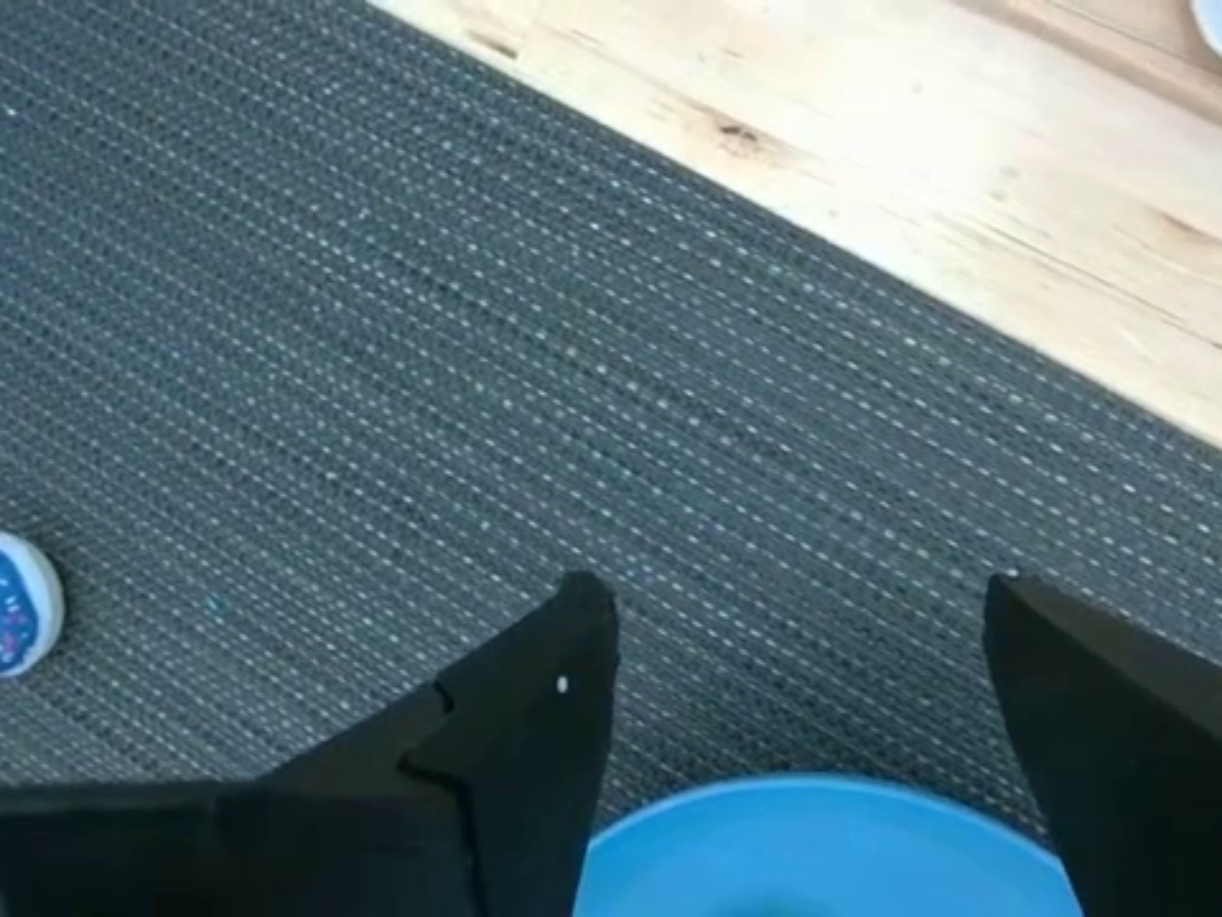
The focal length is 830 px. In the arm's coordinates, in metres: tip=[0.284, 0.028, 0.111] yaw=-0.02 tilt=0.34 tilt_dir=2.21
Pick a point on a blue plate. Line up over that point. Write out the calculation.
Blue plate: pixel (828, 854)
Going straight down, the gripper lands at: (860, 491)
Error right in the picture ≈ -0.006 m
Error up in the picture ≈ -0.100 m
Picture right, in the arm's axes = (cos(yaw), sin(yaw)) = (cos(-0.02), sin(-0.02)) = (1.000, -0.020)
Picture up, in the arm's axes = (-sin(yaw), cos(yaw)) = (0.020, 1.000)
Move = error right × picture right + error up × picture up = -0.006 × (1.000, -0.020) + (-0.100) × (0.020, 1.000) = (-0.008, -0.100) m
New position = tip + move = (0.284, 0.028) + (-0.008, -0.100) = (0.276, -0.072) m
Distance to move = √((-0.008)² + (-0.100)²) = 0.100 m
Already lined up (within 0.02 m)? 0.100 ≥ 0.02, so no
